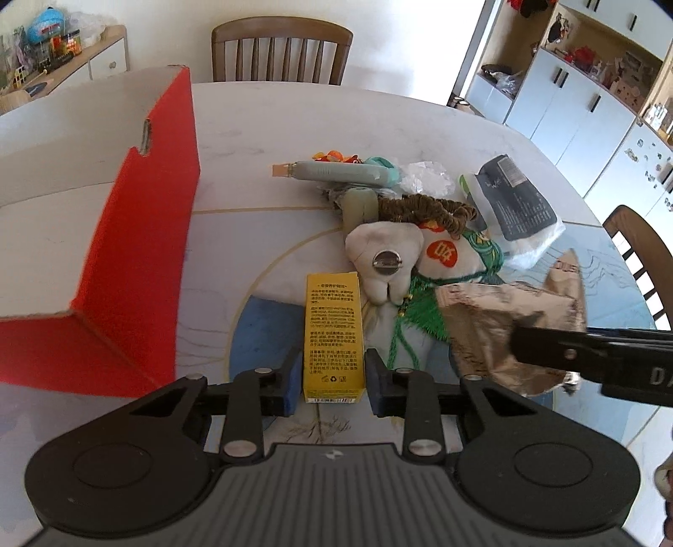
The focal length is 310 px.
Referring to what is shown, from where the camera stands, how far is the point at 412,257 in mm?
209

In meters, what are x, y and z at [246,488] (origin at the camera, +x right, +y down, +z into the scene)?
(-0.016, 0.038, 0.047)

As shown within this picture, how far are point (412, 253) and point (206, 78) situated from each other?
3.632 ft

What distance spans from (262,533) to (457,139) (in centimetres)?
48.7

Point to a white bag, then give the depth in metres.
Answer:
(517, 206), 0.258 metres

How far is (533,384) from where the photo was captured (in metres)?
0.14

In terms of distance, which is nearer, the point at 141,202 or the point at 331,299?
the point at 141,202

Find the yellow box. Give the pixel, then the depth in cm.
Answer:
(332, 333), 15.8 cm

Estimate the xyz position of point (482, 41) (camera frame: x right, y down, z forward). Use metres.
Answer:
(1.366, -2.182, 2.006)

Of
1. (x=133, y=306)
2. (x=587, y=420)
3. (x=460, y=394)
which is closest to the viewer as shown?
(x=460, y=394)

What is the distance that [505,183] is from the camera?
0.27m

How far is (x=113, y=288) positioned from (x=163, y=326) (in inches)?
2.58

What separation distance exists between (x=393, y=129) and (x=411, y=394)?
15.07 inches

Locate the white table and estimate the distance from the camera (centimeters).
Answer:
[261,126], 33.4 centimeters

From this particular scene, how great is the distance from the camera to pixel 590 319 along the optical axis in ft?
0.83

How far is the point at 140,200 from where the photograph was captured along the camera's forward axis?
0.414 feet

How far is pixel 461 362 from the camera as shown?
0.17m

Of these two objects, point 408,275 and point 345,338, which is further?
point 408,275

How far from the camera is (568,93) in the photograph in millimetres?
1432

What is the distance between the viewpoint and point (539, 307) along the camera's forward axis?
0.14 meters
